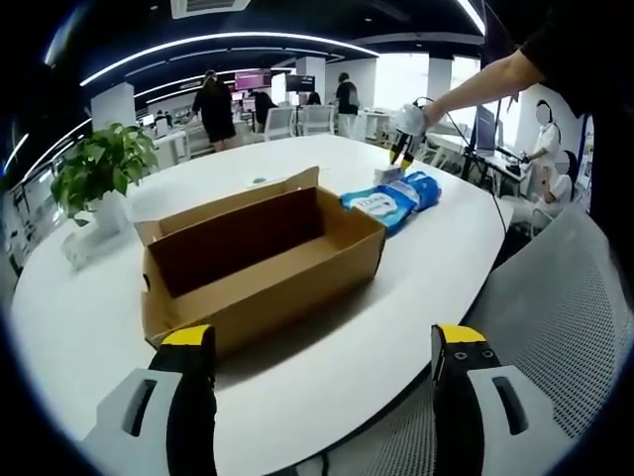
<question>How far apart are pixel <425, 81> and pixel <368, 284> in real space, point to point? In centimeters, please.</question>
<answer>569.8 centimeters</answer>
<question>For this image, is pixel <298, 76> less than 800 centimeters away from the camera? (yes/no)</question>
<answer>Yes</answer>
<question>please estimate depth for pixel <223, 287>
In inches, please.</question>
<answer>10.8 inches</answer>
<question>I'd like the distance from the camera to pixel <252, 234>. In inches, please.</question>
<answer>12.1 inches</answer>
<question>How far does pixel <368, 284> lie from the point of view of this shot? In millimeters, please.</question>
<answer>292 millimeters</answer>
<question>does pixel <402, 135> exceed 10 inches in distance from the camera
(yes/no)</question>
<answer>Yes</answer>
